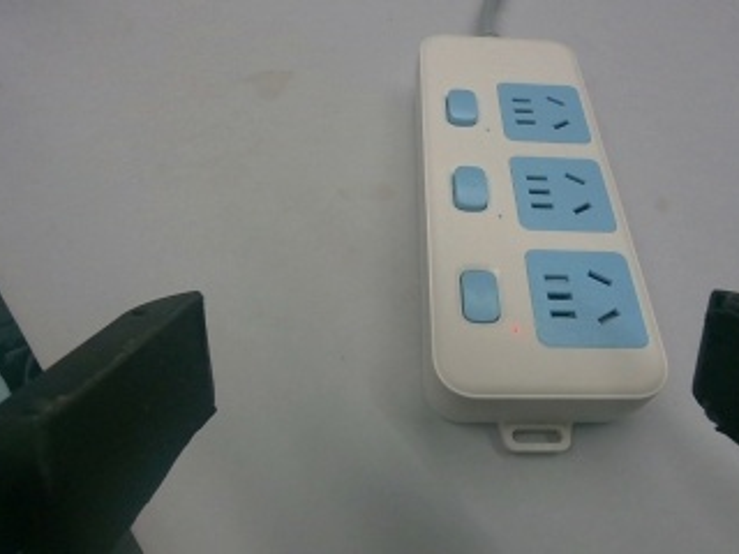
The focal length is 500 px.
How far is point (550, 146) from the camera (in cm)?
19.0
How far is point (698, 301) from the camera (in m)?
0.193
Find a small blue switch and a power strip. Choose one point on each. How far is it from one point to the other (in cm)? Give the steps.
Small blue switch: at (479, 296), depth ≈ 15.3 cm
Power strip: at (539, 218), depth ≈ 17.1 cm
Offset across the image ≈ 3.5 cm
Depth offset = 17.1 − 15.3 = 1.8 cm
Straight-line distance = √(offset across the image² + depth offset²) = √(3.5² + 1.8²) = 3.9 cm
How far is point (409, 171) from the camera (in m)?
0.218
